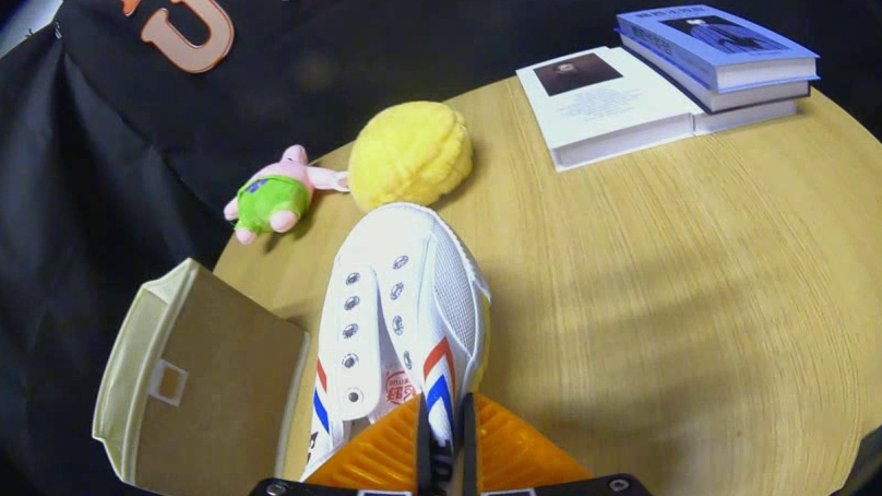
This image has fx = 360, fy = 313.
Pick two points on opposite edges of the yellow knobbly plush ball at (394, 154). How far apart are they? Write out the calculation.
Physical span ≈ 13.8 cm
Edge pixels: (349, 159), (471, 148)
Span in the image = sqrt((471 - 349)^2 + (159 - 148)^2) = 122 px
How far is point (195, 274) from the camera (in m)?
0.264
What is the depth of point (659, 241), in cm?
26.2
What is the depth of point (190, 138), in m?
0.831
